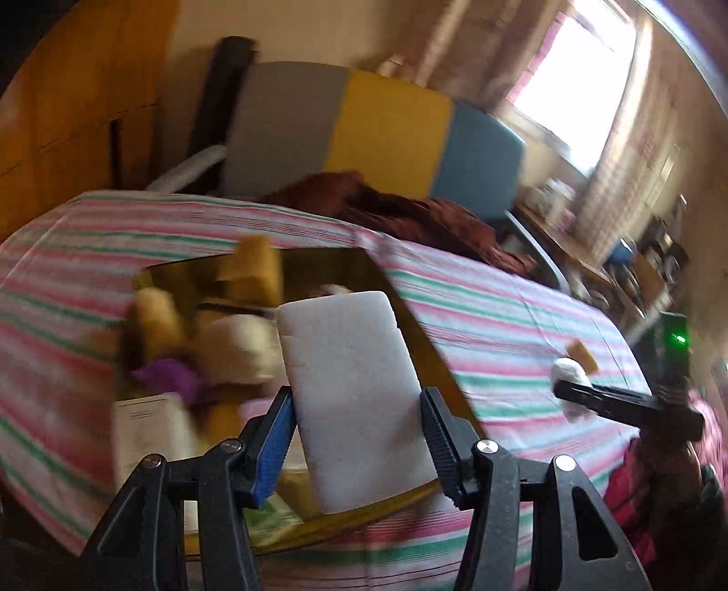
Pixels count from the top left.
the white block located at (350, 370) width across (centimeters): 5.4
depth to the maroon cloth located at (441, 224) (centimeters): 59.7
